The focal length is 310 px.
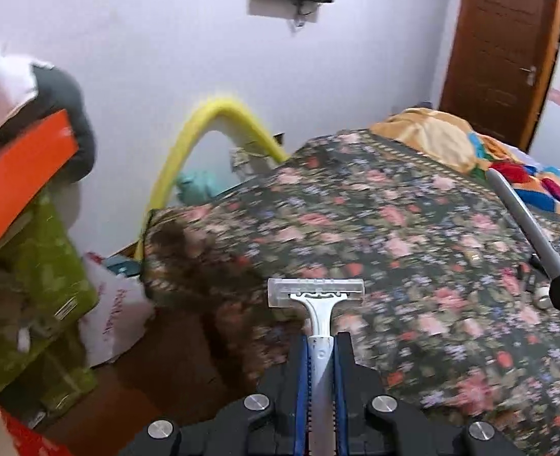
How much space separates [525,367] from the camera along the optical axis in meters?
0.31

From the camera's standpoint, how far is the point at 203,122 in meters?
1.09

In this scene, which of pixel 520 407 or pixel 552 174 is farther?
pixel 552 174

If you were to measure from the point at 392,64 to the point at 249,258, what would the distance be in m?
2.02

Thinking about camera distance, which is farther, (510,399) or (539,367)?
(539,367)

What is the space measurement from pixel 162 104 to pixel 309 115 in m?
0.82

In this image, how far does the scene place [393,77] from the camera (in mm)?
1975

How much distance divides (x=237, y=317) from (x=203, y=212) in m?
0.21

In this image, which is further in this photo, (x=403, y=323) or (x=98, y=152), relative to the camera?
(x=98, y=152)

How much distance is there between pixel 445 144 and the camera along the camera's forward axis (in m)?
0.77

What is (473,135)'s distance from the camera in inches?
32.89

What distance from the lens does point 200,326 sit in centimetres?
93.4

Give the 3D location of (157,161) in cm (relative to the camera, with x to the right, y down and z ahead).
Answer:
(-44.6, -24.8, 106.6)

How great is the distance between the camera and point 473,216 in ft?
1.91

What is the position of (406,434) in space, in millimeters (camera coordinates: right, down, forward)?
(30, 50, 60)

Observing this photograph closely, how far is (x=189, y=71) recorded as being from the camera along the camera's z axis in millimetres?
981

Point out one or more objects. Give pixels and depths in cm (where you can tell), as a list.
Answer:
- bed stand green boxes (16, 302)
- white disposable razor (318, 312): 13.6 cm
- orange box (10, 174)

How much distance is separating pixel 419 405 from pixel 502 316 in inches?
8.16
